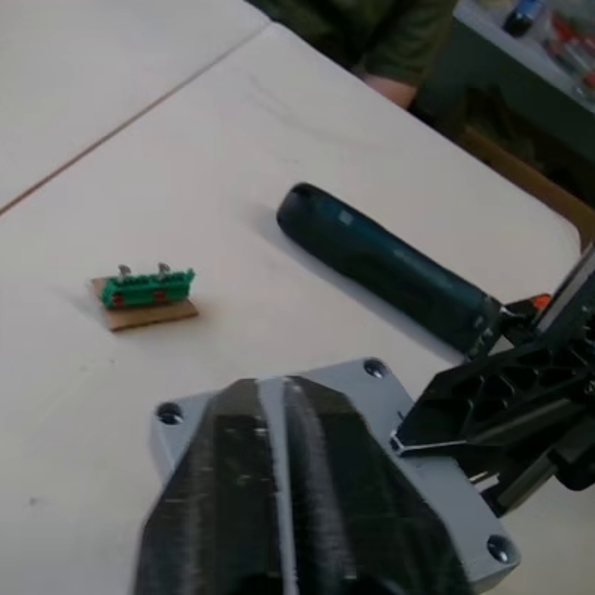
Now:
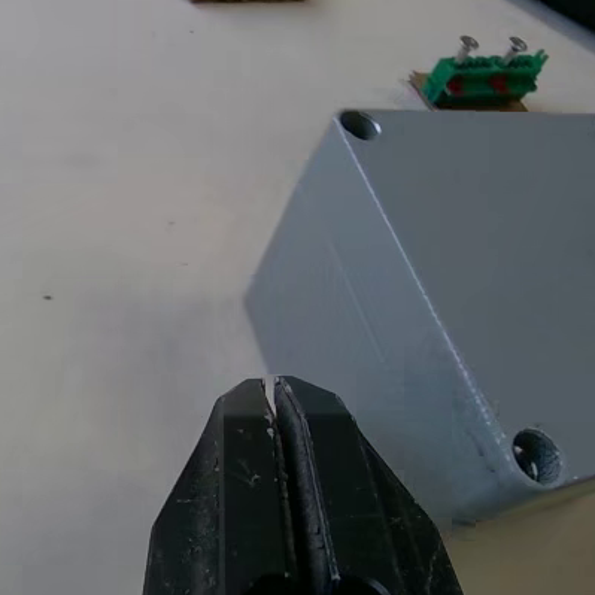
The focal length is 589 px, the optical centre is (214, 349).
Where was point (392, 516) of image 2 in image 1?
on the gripper
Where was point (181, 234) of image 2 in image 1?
[109, 556]
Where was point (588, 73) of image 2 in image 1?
[395, 352]
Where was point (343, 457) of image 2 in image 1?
on the gripper
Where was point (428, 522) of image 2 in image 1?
on the gripper
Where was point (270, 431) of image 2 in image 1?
on the gripper
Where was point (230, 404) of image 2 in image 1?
on the gripper
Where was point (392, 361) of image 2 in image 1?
out of view
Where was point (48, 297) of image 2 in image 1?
out of view
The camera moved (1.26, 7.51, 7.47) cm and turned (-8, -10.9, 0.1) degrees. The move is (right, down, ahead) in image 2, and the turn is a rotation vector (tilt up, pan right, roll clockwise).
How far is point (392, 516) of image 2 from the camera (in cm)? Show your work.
In image 1: it moves with the camera, so can't triangulate
Estimated depth ≈ 6.7 cm
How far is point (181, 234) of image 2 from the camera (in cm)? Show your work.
In image 1: (109, 556)
Lens distortion: small
Corrected for the turn = (109, 556) rotated by (8, 10.9, -0.1) degrees = (224, 465)
Shift in y = 465 - 234 = 231 px
Pixels from centre = 465 - 349 = 116 px
Depth = (focal length · move down - pixels from centre · move ahead) / shift = (589 · 7.51 - 116 · 7.47) / 231 = (4423.39 - 866.52) / 231 = 3556.87 / 231 = 15.4 cm
